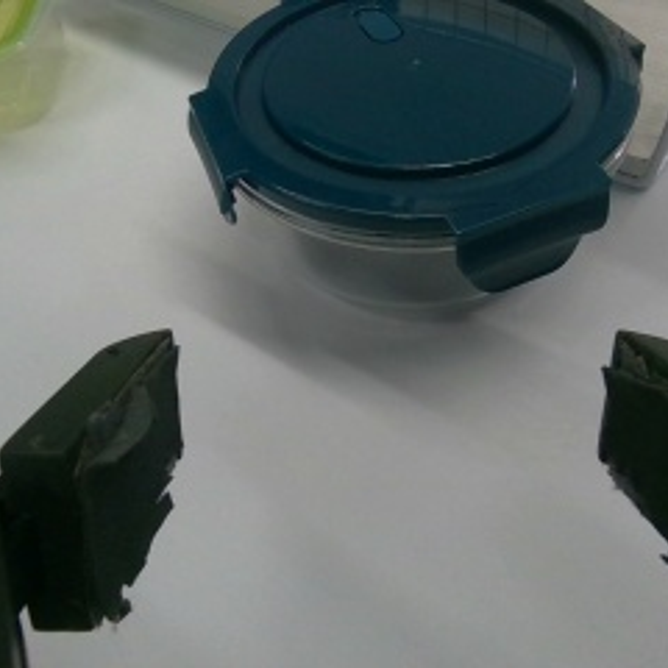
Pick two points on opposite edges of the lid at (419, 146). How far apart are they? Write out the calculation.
Physical span ≈ 13.1 cm
Edges: (199, 146), (619, 146)
Apparent span = 619 - 199 = 420 px
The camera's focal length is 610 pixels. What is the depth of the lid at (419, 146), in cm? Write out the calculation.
Depth = focal length * physical span / apparent span = 610 * 13.1 / 420 = 19.0 cm
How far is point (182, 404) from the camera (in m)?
0.220
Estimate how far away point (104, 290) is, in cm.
25.5
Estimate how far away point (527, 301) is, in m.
0.234
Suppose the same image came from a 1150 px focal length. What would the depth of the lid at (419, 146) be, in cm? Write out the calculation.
Depth = focal length * physical span / apparent span = 1150 * 13.1 / 420 = 35.9 cm
